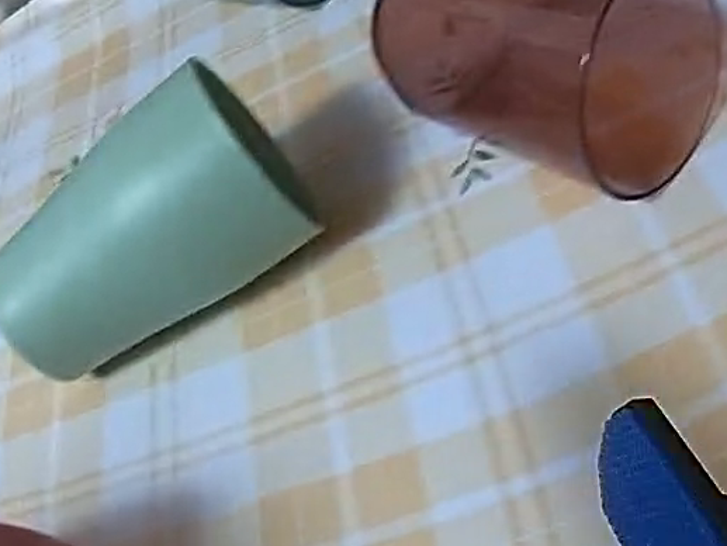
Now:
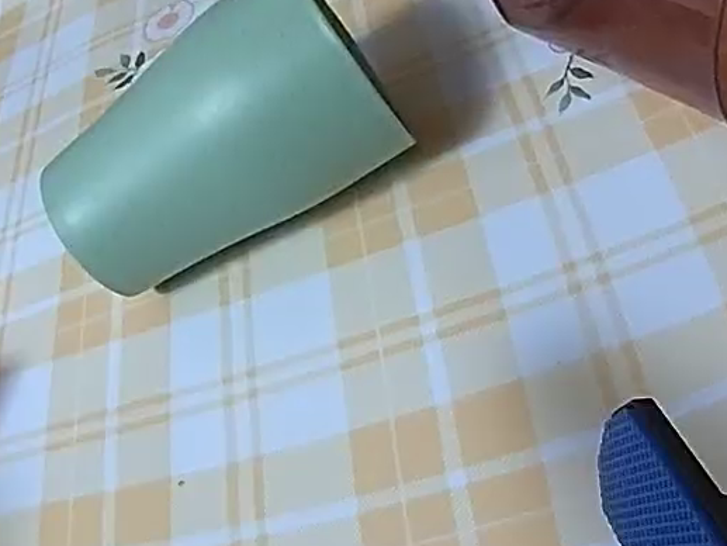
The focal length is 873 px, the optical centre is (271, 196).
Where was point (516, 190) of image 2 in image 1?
[418, 270]
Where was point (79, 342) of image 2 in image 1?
[25, 424]
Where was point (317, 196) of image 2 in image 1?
[234, 283]
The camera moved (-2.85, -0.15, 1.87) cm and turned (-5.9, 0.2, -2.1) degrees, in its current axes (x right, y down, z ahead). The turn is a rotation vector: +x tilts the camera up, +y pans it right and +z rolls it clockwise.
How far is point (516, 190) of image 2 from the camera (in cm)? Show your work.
Same point in image 1: (418, 270)
Lens distortion: too large to triangulate
Depth by eye ≈ 25.1 cm
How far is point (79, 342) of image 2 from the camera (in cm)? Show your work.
Same point in image 1: (25, 424)
Lens distortion: too large to triangulate
Depth by eye ≈ 29.8 cm
